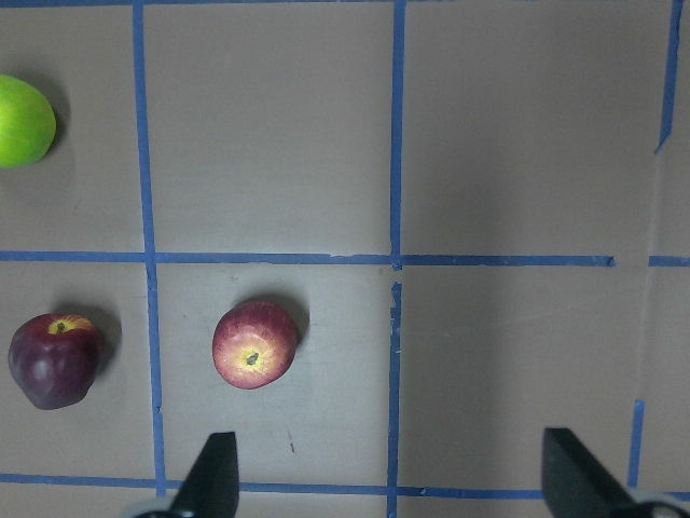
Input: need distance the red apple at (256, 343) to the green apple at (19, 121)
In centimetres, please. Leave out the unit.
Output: 26.5
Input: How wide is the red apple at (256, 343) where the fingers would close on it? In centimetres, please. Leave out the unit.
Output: 7.1
